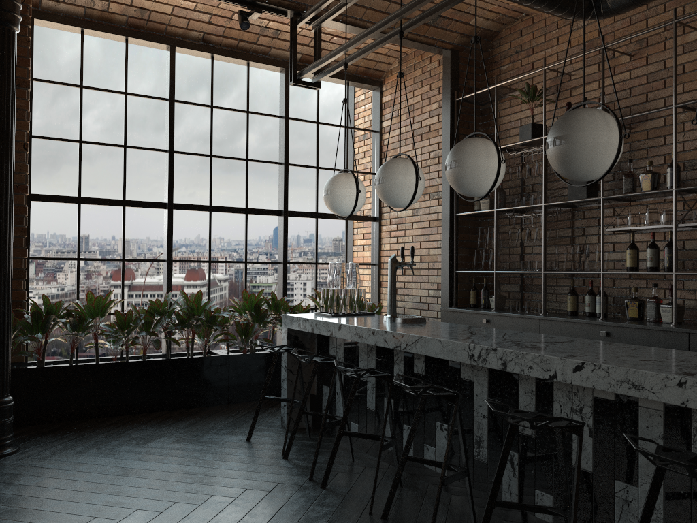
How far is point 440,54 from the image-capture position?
20.3 ft

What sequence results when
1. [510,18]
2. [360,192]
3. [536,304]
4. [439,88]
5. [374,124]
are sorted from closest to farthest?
[360,192], [536,304], [510,18], [439,88], [374,124]

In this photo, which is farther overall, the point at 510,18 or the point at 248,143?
the point at 248,143

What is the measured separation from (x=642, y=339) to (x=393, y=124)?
3778mm

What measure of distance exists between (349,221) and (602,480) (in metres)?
4.77

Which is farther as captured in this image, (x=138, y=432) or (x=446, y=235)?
(x=446, y=235)

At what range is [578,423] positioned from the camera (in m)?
2.21

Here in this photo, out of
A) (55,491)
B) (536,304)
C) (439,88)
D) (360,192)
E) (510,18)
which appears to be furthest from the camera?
(439,88)

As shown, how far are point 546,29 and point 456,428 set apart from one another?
156 inches

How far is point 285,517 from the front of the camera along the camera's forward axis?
3.05 metres

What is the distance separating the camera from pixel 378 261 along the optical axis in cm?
710

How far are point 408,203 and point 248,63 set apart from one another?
324cm

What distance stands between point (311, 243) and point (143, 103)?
87.9 inches

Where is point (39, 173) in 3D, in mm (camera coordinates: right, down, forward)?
(-2739, -780, 5344)

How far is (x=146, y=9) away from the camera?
18.2ft

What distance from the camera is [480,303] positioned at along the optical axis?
623cm

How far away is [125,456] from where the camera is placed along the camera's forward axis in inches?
158

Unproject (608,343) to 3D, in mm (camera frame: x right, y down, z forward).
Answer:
(1293, 408, 3005)

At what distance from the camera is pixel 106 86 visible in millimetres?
5638

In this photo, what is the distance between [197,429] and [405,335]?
219 centimetres

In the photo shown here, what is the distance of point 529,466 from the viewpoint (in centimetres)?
288

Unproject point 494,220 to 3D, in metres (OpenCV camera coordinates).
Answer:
(1.47, -0.41, 6.07)
